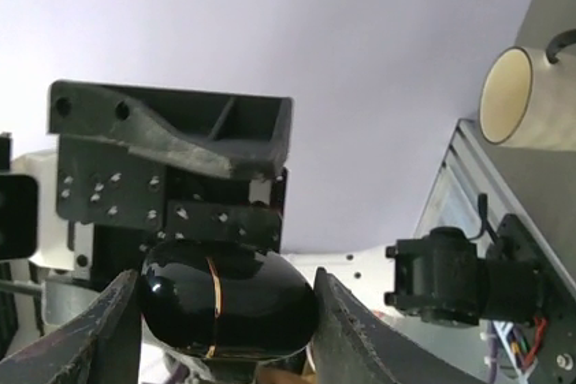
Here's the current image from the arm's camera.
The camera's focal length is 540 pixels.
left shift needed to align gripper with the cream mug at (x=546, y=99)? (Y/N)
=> N
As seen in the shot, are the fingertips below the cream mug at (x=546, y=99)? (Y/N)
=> Y
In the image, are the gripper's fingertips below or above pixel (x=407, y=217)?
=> Below
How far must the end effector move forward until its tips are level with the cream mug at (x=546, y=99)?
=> About 27.4 cm
